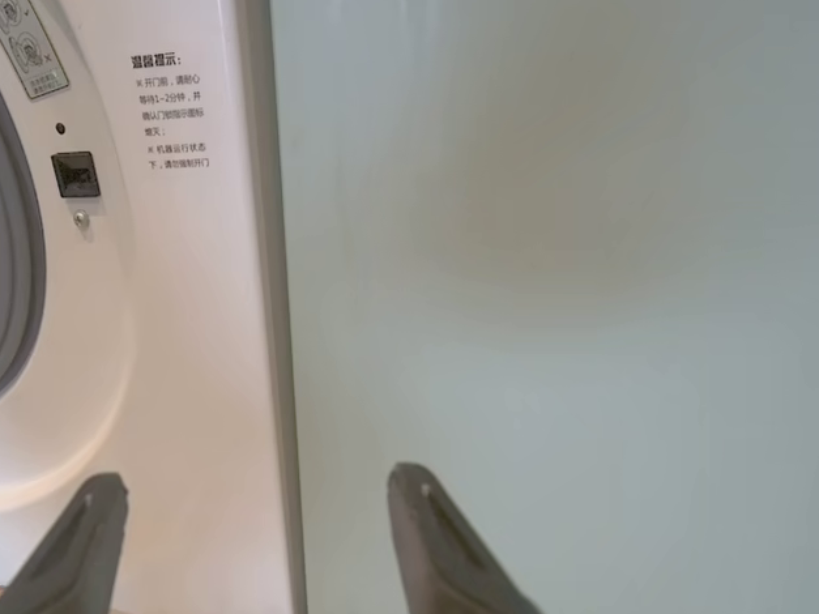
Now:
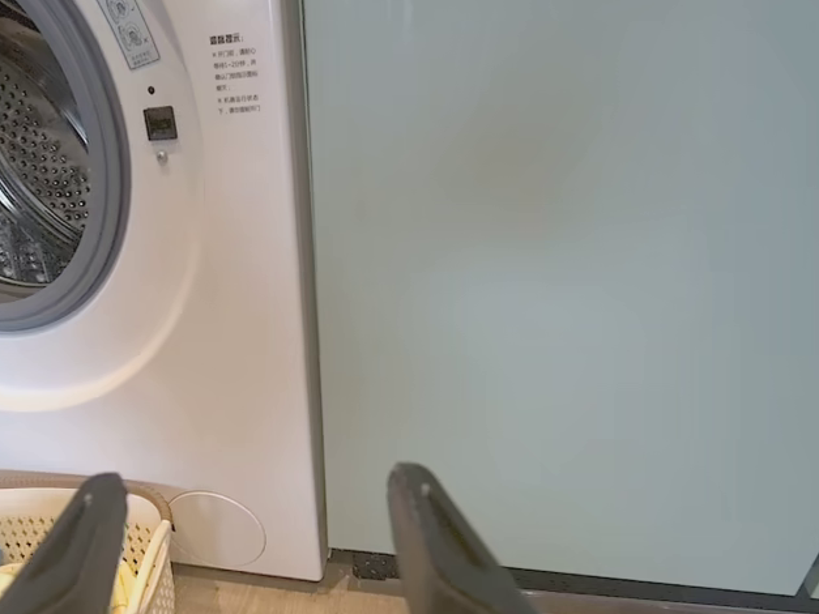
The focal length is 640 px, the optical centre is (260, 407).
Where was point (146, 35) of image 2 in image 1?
[48, 51]
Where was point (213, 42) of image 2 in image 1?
[137, 65]
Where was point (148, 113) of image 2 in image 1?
[58, 159]
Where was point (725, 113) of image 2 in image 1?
out of view
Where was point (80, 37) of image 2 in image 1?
out of view
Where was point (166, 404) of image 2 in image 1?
hidden
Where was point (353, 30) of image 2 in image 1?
[346, 49]
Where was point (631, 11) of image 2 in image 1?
[793, 30]
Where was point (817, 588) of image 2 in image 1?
out of view
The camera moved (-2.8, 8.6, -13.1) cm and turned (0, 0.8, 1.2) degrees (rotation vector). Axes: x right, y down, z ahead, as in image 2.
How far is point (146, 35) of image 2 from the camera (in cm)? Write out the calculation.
Match in image 1: (48, 51)
Lens distortion: small
Corrected for the turn = (48, 51) rotated by (0, -0.8, -1.2) degrees = (31, 54)
Disparity in x = 31 - 146 = -115 px
Pixels from centre = 31 - 260 = -229 px
Depth = (focal length * move right - pixels from centre * move ahead) / disparity = (640 * (-2.8) - (-229) * (-13.1)) / (-115) = (-1792 - 2999.9) / (-115) = -4791.9 / (-115) = 41.7 cm
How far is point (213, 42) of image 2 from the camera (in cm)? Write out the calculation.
Match in image 1: (137, 65)
Lens distortion: small
Corrected for the turn = (137, 65) rotated by (0, -0.8, -1.2) degrees = (121, 67)
Disparity in x = 121 - 213 = -92 px
Pixels from centre = 121 - 260 = -139 px
Depth = (focal length * move right - pixels from centre * move ahead) / disparity = (640 * (-2.8) - (-139) * (-13.1)) / (-92) = (-1792 - 1820.9) / (-92) = -3612.9 / (-92) = 39.3 cm
